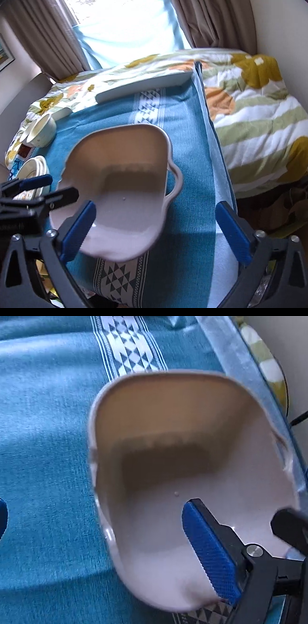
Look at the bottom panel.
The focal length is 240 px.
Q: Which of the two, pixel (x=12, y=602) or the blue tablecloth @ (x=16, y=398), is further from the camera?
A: the blue tablecloth @ (x=16, y=398)
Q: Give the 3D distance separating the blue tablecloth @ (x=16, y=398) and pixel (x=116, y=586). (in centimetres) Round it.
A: 17 cm
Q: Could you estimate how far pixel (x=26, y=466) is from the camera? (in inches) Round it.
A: 6 in
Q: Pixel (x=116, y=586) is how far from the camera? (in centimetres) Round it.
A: 15 cm
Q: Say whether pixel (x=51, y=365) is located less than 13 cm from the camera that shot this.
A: no
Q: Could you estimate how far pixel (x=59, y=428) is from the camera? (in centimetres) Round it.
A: 18 cm
